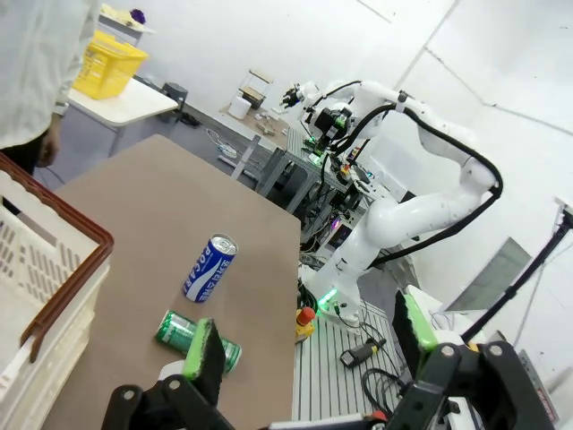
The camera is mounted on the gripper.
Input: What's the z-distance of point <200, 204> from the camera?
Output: 0.84 meters.
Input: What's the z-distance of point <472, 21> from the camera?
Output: 2.71 meters.
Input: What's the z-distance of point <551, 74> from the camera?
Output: 2.16 meters.
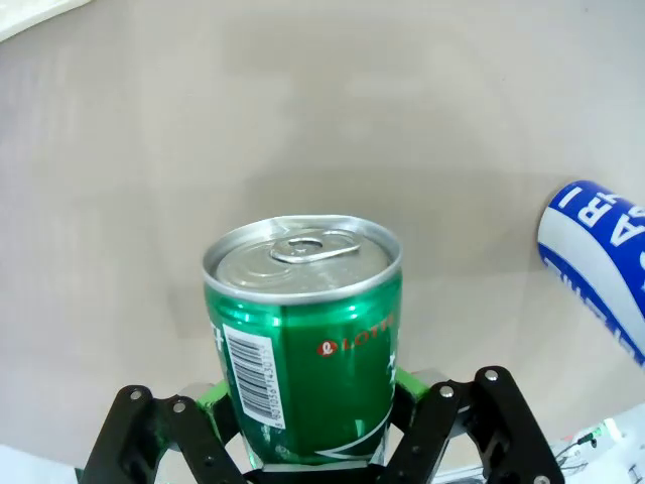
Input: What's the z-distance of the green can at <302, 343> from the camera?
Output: 0.08 meters.
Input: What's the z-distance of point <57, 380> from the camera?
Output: 0.19 meters.
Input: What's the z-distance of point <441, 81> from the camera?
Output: 0.13 meters.
